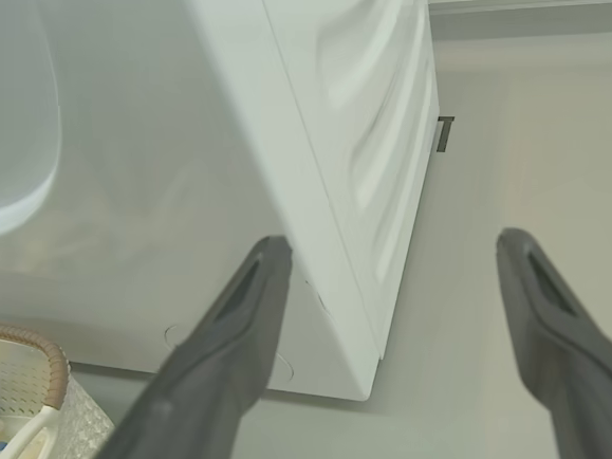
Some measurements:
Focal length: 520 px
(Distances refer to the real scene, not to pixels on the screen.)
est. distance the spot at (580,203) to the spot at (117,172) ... 48.5cm
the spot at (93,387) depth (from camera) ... 56.3cm
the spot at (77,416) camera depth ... 42.5cm
